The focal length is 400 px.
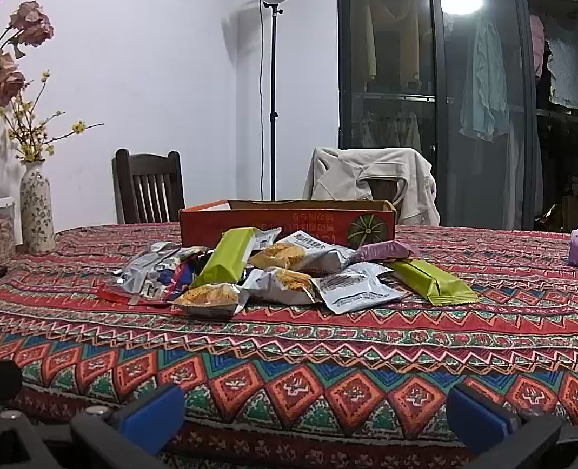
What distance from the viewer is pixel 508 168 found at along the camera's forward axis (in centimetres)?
256.0

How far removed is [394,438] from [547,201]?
3.943m

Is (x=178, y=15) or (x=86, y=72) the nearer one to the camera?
(x=86, y=72)

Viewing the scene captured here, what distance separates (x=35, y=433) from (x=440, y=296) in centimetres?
35.1

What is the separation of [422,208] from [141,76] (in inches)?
44.89

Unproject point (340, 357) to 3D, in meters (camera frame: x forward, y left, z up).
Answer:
(0.250, -0.033, -0.080)

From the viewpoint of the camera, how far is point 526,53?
1934 millimetres

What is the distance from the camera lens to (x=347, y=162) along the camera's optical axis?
1.561 meters

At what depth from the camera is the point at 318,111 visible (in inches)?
85.04

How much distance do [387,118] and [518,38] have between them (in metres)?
1.120

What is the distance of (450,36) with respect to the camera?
2352 millimetres

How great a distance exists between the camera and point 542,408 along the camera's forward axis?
0.177m

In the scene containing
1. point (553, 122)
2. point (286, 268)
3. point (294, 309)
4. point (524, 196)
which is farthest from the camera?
point (553, 122)

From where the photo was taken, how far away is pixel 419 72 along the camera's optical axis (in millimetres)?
2532

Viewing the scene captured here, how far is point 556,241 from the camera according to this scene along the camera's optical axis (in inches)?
28.99

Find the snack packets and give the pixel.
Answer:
[283, 276]

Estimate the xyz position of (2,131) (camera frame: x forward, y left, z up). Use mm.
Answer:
(706, 631, 252)

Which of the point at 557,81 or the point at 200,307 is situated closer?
the point at 200,307
